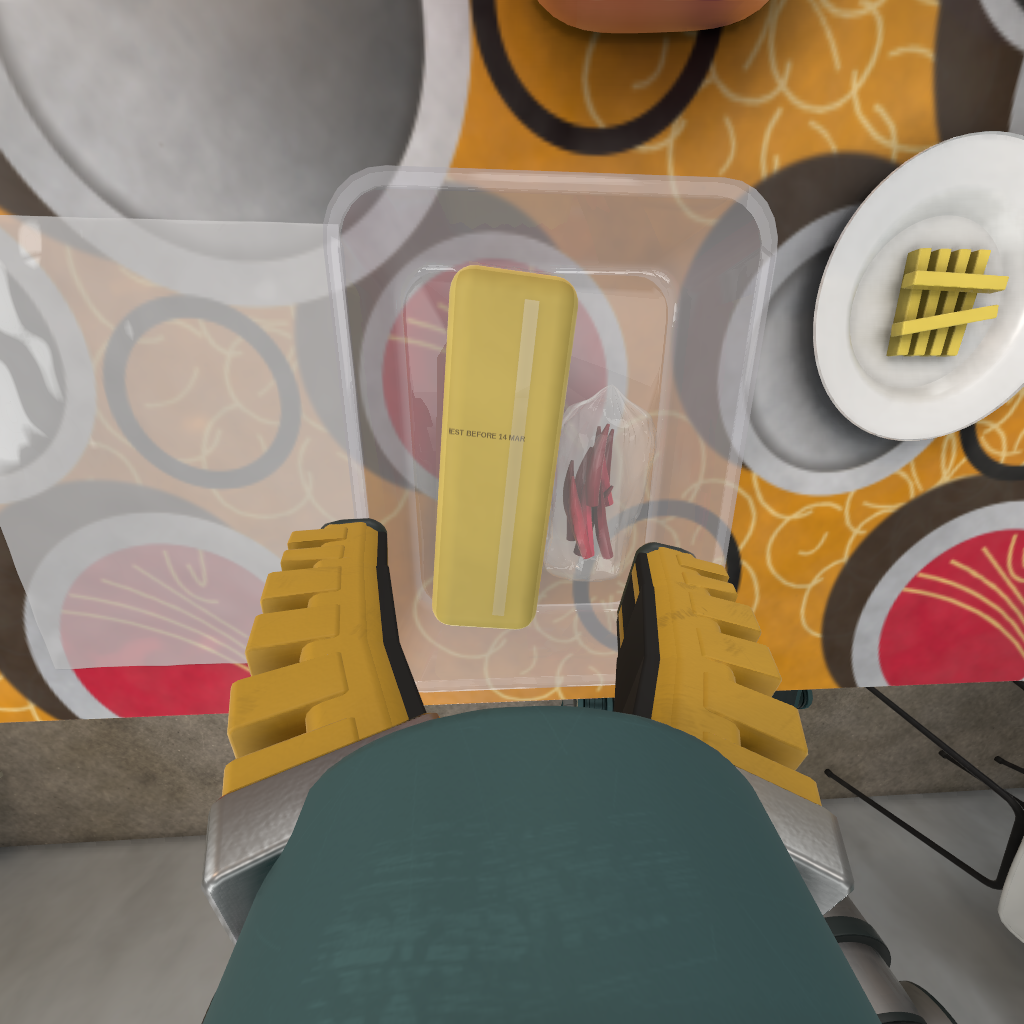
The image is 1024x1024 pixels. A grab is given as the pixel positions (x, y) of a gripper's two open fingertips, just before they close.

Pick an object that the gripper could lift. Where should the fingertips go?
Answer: [[425, 455], [566, 469]]

